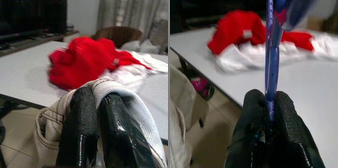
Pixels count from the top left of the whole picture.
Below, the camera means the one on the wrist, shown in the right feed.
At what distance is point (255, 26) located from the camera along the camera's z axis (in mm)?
451

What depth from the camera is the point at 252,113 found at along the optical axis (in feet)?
0.22

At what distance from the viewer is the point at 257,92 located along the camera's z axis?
0.08m

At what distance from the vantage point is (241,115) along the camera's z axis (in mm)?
70

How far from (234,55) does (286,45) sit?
0.17 meters

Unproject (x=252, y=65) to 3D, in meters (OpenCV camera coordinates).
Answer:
(-0.003, -0.051, 0.390)

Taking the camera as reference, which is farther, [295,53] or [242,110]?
[295,53]

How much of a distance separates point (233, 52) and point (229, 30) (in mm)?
77

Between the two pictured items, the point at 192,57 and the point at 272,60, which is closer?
the point at 272,60

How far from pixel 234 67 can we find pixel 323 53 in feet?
0.94

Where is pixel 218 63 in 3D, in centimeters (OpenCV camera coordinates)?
(-10.3, -6.0, 40.6)

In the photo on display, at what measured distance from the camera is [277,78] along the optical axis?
0.08 metres

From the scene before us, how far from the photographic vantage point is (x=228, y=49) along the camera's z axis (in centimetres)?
42.2

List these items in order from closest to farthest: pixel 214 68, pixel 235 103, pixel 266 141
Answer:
pixel 266 141
pixel 235 103
pixel 214 68

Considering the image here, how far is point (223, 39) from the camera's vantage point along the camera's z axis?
435mm

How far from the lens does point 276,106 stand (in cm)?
7.7

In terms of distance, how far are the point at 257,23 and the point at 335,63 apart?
10.55 inches
